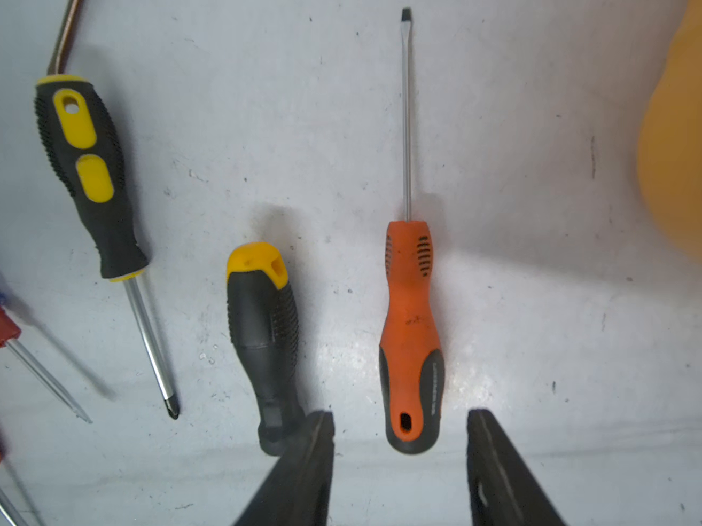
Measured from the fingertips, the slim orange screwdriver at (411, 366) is 0.037 meters away.
